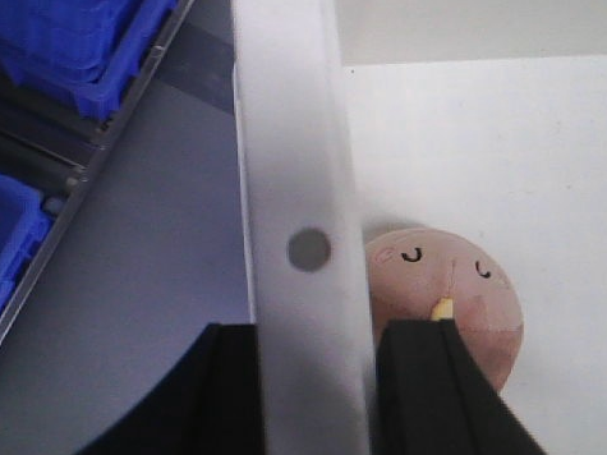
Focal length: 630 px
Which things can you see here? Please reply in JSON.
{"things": ["long white object with a round grey spot", "round pinkish-brown object with dark curved marks and a small yellow piece", "white surface", "blue plastic bins", "grey metal rail", "grey floor", "black gripper fingers"]}
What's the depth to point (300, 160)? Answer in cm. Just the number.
9.4
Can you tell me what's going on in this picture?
A close-up from above shows a black gripper at a long white object with a round grey spot, with a round pinkish-brown item on a white surface to the right and blue bins at the upper left.
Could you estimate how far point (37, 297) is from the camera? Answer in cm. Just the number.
117.6
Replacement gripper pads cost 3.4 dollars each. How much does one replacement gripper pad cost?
3.4 dollars
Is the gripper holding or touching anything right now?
It appears to have its black fingers on either side of the long white object.
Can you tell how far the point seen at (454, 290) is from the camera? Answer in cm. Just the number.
27.1
